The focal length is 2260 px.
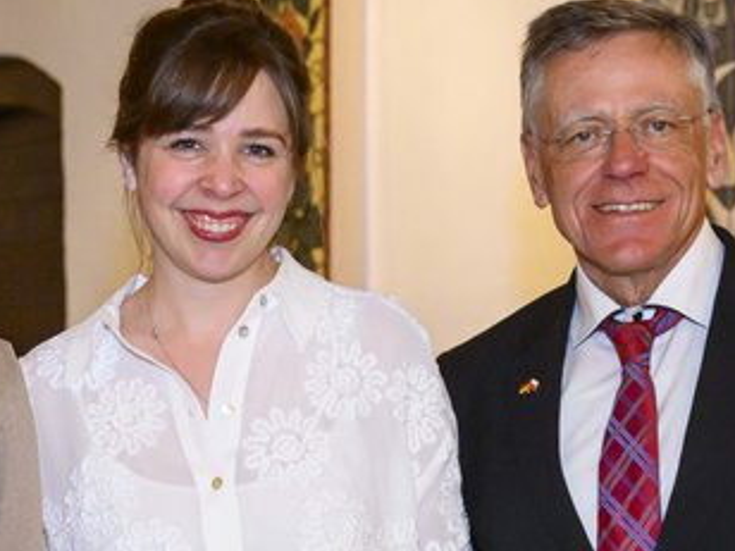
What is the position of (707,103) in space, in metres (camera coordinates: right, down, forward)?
(0.38, -0.19, 2.55)

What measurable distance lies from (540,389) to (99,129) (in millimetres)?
5624

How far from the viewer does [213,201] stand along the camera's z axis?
2411 mm

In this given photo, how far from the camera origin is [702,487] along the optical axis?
2380mm

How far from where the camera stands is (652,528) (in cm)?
243

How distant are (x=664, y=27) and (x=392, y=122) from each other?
431 cm

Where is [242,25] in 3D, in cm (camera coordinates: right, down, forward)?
(-14, -27, 245)

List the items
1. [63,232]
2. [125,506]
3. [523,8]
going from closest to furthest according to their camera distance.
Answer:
1. [125,506]
2. [523,8]
3. [63,232]

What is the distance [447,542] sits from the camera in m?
2.48

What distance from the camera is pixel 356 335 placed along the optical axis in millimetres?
2493

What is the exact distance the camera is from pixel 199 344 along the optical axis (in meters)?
2.49

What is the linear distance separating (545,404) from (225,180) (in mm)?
445

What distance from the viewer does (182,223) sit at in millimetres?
2430

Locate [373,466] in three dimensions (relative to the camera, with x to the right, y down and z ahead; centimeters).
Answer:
(1, 21, 244)

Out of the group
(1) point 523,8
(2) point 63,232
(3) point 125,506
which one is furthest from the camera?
(2) point 63,232

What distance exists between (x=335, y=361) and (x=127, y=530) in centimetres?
29

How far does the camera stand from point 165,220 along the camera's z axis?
244 centimetres

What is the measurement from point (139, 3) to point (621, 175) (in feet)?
18.0

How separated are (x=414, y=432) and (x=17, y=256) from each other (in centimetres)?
658

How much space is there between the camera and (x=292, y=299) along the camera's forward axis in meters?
2.49

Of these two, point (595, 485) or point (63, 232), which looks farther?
point (63, 232)

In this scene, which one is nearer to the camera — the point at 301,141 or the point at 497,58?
the point at 301,141
